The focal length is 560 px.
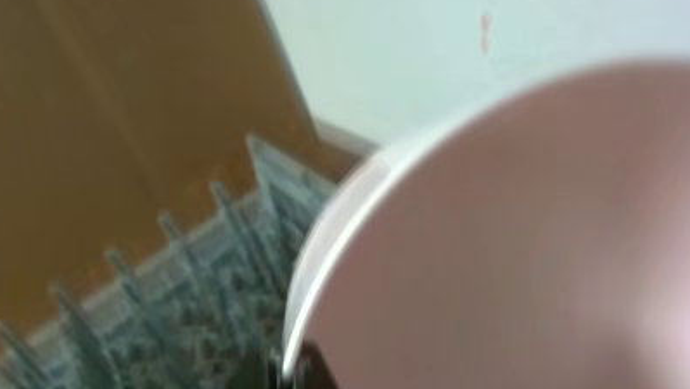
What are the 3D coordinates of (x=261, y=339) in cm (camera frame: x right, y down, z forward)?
(-6.7, 11.6, 44.6)

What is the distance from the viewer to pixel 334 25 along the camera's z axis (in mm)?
564

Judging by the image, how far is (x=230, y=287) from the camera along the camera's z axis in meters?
0.509

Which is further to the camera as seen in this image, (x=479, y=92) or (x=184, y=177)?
(x=184, y=177)

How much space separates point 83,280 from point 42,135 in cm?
18.9

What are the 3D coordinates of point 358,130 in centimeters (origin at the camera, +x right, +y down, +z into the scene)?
(1.4, -7.4, 66.0)

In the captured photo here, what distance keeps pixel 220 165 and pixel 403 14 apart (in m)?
0.337

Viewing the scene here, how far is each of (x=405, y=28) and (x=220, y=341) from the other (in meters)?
0.301

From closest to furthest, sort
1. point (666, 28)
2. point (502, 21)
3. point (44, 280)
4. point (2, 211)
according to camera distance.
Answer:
1. point (666, 28)
2. point (502, 21)
3. point (2, 211)
4. point (44, 280)

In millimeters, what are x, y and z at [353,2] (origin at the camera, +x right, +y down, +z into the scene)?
(7, -175, 512)

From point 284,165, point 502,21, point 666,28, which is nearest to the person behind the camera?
point 666,28

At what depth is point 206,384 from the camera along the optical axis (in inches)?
16.70

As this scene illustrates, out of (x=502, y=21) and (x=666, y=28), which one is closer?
(x=666, y=28)

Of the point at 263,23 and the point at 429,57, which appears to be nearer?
the point at 429,57

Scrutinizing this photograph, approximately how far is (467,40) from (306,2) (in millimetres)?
228

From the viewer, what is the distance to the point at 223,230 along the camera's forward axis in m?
0.553

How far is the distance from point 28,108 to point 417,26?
1.359ft

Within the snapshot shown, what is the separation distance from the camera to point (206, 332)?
18.57 inches

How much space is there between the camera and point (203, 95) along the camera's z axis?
2.185 ft

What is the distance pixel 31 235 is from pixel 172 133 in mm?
201

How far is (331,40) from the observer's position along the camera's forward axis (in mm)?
591

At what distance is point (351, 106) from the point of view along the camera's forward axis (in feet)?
2.090

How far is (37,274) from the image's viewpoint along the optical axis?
24.70 inches
